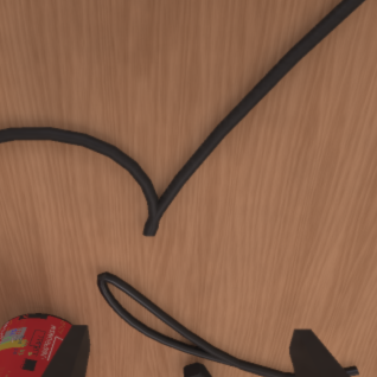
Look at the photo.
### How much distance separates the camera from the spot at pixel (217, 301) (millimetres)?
237 millimetres

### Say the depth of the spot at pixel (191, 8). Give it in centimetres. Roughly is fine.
16 centimetres

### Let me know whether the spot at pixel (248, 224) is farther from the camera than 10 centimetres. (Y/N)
Y

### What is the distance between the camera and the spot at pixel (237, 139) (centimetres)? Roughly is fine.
19 centimetres

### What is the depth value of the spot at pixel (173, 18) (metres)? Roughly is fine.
0.16 metres

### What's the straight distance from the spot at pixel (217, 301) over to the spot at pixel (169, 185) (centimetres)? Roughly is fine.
10 centimetres

